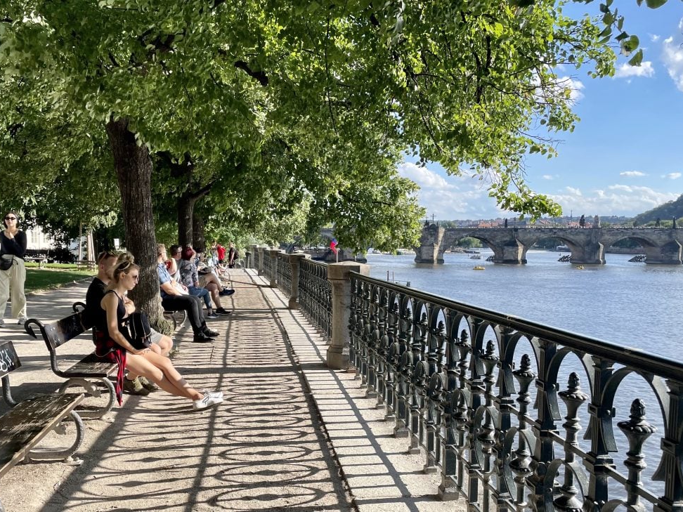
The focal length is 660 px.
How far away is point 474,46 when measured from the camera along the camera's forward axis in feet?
26.6

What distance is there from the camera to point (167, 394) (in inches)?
253

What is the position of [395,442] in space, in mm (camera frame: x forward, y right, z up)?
(4760, 388, -1351)

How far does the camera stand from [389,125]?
10.3 meters

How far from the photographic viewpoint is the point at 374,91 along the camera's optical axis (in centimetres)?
885

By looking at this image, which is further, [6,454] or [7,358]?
[7,358]

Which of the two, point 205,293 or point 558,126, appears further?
point 205,293

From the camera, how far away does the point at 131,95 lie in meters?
7.38

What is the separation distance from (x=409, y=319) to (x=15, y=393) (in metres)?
3.74

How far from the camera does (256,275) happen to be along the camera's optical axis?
97.2 feet

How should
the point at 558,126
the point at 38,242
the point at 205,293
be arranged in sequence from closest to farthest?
1. the point at 558,126
2. the point at 205,293
3. the point at 38,242

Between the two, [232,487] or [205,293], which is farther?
[205,293]

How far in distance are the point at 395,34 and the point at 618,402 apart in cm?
1376

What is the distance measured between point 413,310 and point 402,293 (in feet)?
1.07

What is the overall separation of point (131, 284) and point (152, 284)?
9.25ft

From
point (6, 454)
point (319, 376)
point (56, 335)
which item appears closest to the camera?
point (6, 454)

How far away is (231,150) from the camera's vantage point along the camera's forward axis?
12468 millimetres

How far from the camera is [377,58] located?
8.42 metres

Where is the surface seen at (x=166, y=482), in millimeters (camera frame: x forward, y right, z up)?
(3970, -1054, -1370)

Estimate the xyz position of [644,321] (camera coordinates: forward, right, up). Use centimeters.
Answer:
(4058, 1861, -402)

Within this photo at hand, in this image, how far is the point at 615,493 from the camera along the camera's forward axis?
9893 millimetres

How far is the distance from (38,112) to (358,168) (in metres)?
6.33

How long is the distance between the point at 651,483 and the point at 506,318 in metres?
10.3
